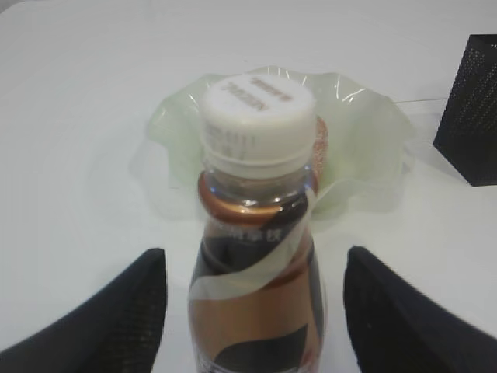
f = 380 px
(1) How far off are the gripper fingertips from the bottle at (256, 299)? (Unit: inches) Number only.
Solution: 0.4
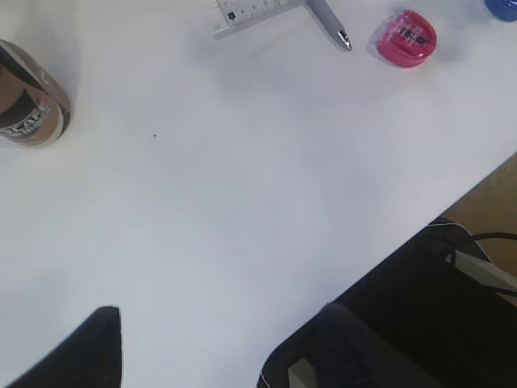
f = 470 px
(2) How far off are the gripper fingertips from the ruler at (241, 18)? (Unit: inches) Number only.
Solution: 13.1
